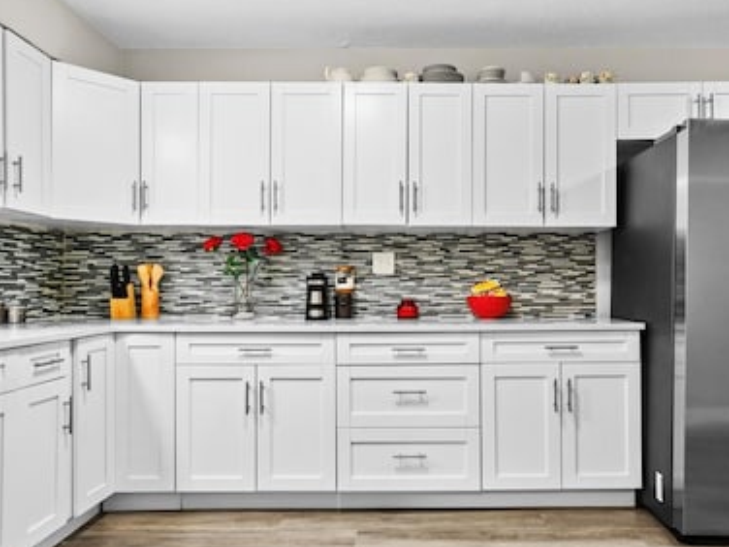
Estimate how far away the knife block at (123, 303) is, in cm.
413.3
